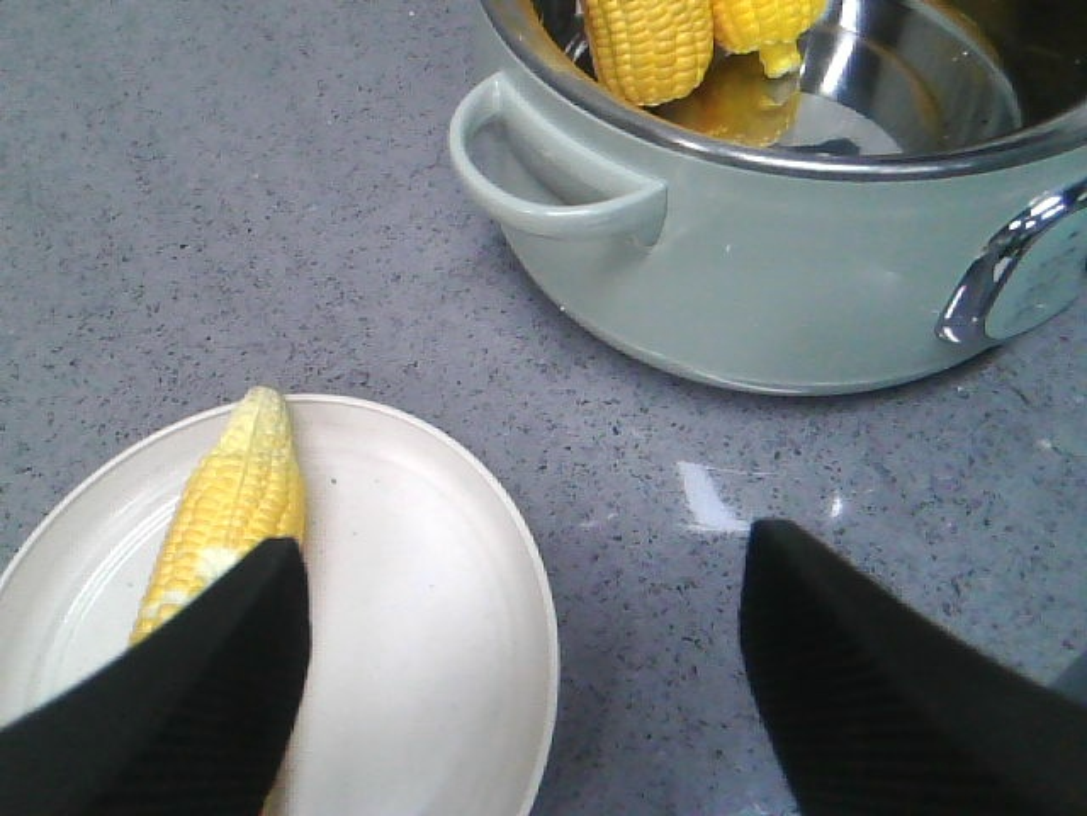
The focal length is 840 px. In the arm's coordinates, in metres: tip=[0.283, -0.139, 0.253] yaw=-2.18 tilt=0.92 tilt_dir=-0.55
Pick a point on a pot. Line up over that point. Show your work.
Pot: pixel (877, 221)
Spot straight below the gripper: (553, 735)
Gap right in the image: about 0.093 m
Gap up in the image: about 0.117 m
Image right, in the arm's axes = (cos(yaw), sin(yaw)) = (cos(-2.18), sin(-2.18)) = (-0.572, -0.820)
Image up, in the arm's axes = (-sin(yaw), cos(yaw)) = (0.820, -0.572)
Move = gap right * image right + gap up * image up = 0.093 * (-0.572, -0.820) + 0.117 * (0.820, -0.572) = (0.043, -0.143) m
Target = tip + move = (0.283, -0.139) + (0.043, -0.143) = (0.326, -0.282) m
Distance to move = sqrt(0.043^2 + (-0.143)^2) = 0.149 m
Lined up already (within 0.02 m)? 0.149 >= 0.02, so no
